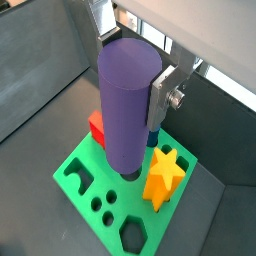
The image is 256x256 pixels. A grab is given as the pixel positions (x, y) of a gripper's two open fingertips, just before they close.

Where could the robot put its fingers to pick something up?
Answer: [[144, 159], [183, 192]]

